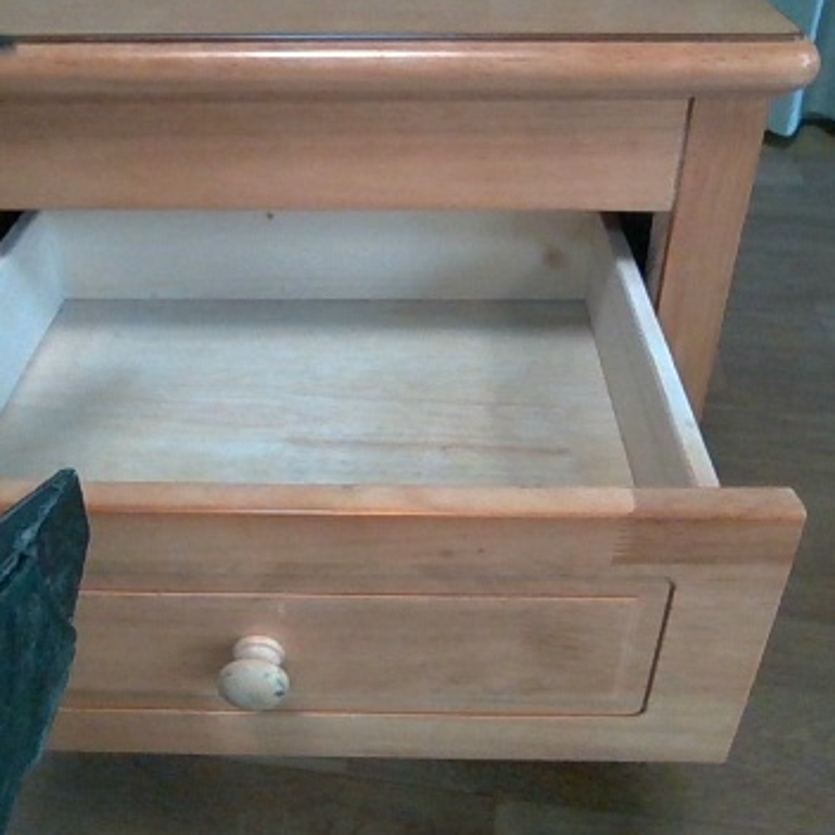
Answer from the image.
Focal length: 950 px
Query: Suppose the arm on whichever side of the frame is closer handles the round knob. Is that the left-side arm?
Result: yes
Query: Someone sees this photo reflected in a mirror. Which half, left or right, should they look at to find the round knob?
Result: right
